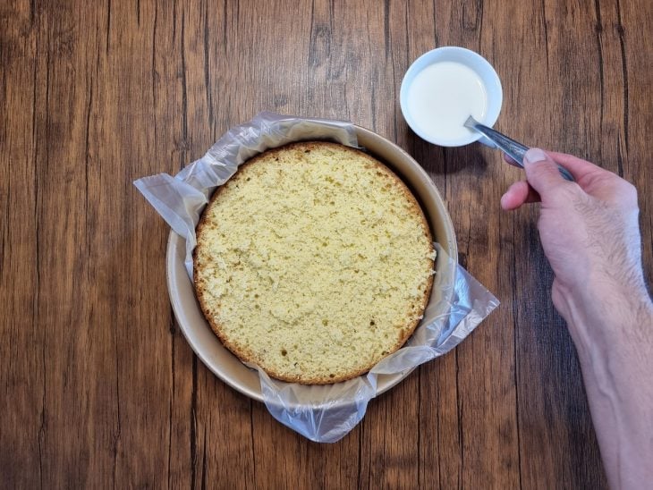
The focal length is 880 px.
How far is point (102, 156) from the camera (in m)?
0.886
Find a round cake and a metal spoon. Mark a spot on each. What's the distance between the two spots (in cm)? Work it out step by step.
Round cake: at (313, 263), depth ≈ 83.6 cm
Metal spoon: at (508, 145), depth ≈ 82.9 cm
Difference in the image plane ≈ 21.6 cm
Depth difference = 83.6 - 82.9 = 0.7 cm
Straight-line distance = √(difference in the image plane² + depth difference²) = √(21.6² + 0.7²) = 21.6 cm
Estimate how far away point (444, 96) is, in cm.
86.8
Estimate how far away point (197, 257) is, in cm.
84.2
